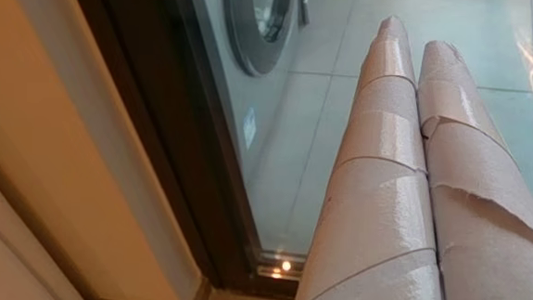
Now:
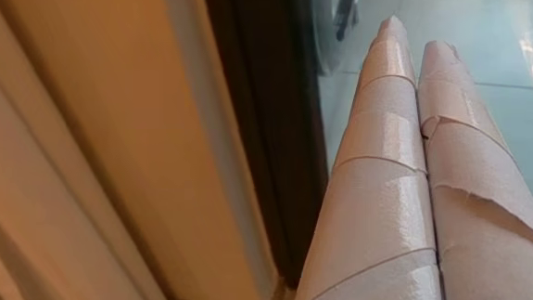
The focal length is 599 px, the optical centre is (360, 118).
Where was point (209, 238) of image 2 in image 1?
[124, 233]
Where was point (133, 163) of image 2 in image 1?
[32, 151]
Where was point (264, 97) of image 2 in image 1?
[176, 86]
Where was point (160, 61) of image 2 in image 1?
[44, 41]
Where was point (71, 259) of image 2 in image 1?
out of view
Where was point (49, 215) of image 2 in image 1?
out of view
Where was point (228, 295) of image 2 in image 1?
[153, 294]
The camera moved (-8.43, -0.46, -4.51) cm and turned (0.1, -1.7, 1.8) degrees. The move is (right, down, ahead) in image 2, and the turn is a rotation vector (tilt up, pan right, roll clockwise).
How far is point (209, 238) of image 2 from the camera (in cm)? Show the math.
Same point in image 1: (124, 233)
Lens distortion: small
With the camera's turn undone = (124, 233) rotated by (-0.1, 1.7, -1.8) degrees = (148, 240)
Disparity in x = 148 - 209 = -61 px
Pixels from centre = 148 - 360 = -212 px
Depth = (focal length · move right - pixels from centre · move ahead) / disparity = (599 · (-8.43) - (-212) · (-4.51)) / (-61) = (-5049.57 - 956.12) / (-61) = -6005.69 / (-61) = 98.5 cm
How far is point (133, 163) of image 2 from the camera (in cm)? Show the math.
Same point in image 1: (32, 151)
Lens distortion: small
With the camera's turn undone = (32, 151) rotated by (-0.1, 1.7, -1.8) degrees = (56, 161)
Disparity in x = 56 - 133 = -77 px
Pixels from centre = 56 - 360 = -304 px
Depth = (focal length · move right - pixels from centre · move ahead) / disparity = (599 · (-8.43) - (-304) · (-4.51)) / (-77) = (-5049.57 - 1371.04) / (-77) = -6420.61 / (-77) = 83.4 cm
